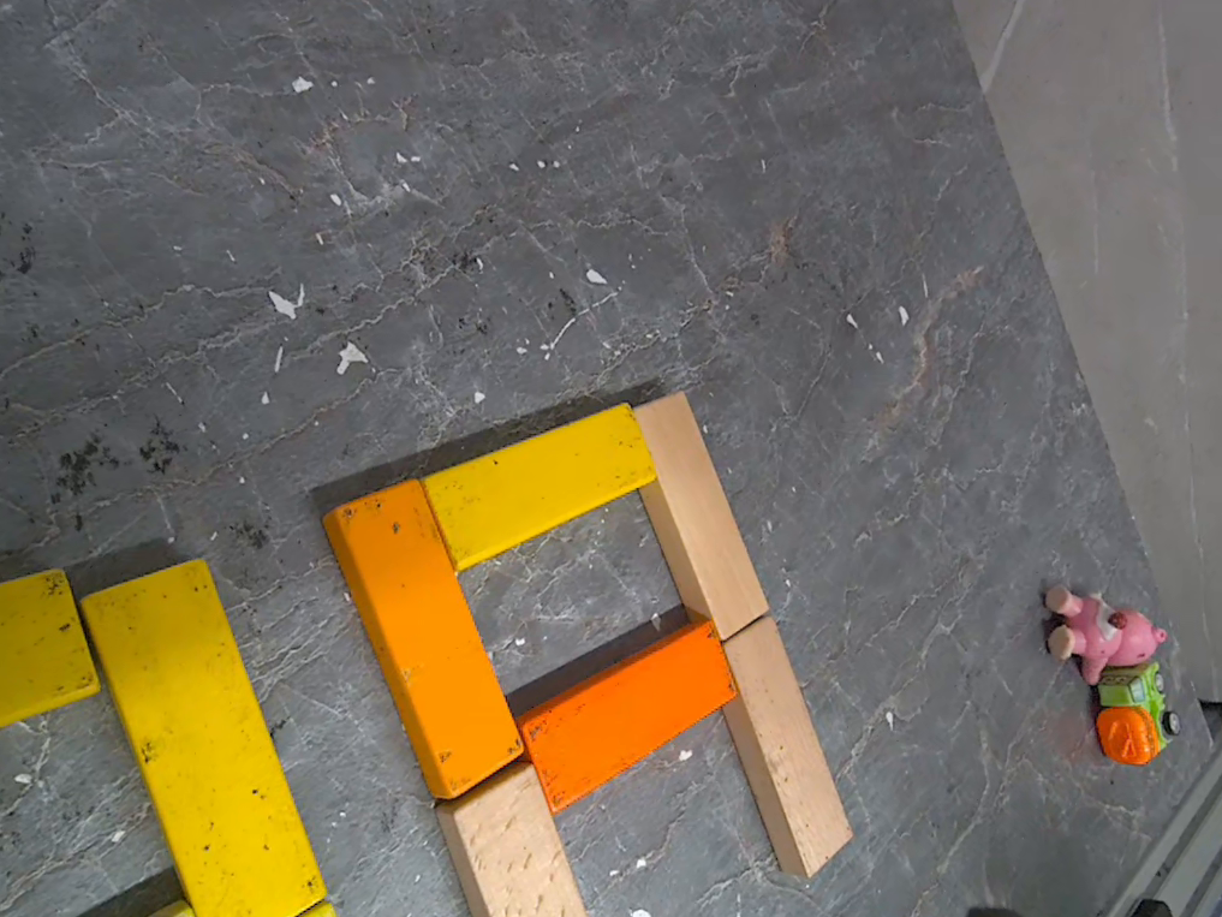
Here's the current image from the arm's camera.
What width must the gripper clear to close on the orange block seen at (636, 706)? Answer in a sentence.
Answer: To fit around the orange block seen at (636, 706), the fingers should spread 3.1 cm.
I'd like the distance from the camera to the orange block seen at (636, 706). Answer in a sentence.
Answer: The estimated depth of the orange block seen at (636, 706) from the camera is 27.7 cm.
